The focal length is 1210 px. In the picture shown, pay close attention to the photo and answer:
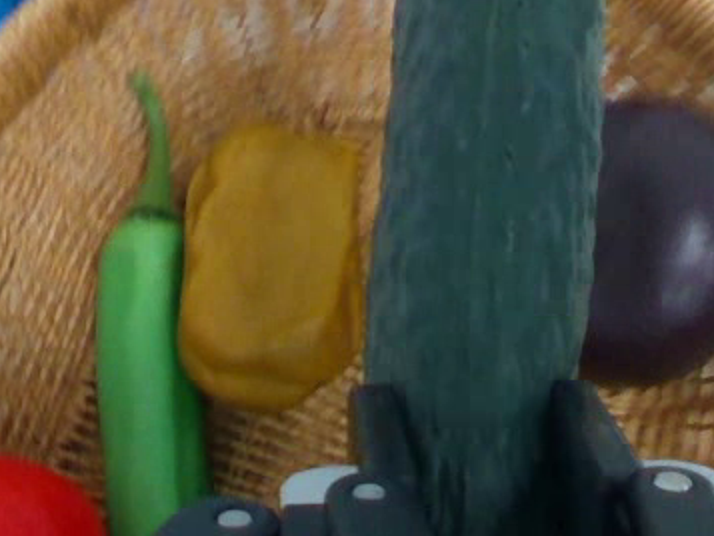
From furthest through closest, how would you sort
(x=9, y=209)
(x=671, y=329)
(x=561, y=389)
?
(x=9, y=209), (x=671, y=329), (x=561, y=389)

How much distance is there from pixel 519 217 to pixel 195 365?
7.39 inches

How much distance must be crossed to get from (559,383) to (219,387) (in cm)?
18.5

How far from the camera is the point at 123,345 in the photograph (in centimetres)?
35.6

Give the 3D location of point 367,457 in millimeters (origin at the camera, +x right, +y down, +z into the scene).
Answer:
(1, 24, 152)

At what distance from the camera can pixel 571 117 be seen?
184 mm

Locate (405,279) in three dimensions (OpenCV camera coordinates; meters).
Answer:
(0.007, 0.002, 0.179)

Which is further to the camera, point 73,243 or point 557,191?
point 73,243

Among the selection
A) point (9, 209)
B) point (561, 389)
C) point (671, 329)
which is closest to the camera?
point (561, 389)

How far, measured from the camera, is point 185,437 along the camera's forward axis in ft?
1.16

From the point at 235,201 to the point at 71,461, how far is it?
0.10 meters

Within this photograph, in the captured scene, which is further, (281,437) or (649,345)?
(281,437)

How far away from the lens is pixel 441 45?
0.614 feet

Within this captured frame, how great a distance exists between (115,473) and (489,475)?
205 mm

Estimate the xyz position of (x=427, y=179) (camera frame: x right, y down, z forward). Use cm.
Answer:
(1.0, -1.3, 18.1)

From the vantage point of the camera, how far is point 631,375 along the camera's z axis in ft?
1.15

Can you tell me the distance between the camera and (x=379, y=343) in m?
0.18

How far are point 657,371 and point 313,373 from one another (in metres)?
0.10

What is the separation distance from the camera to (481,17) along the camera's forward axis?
0.609 ft

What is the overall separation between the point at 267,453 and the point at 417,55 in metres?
0.21

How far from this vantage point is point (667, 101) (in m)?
0.36

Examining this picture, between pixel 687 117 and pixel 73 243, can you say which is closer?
pixel 687 117

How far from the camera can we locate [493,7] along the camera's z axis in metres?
0.19
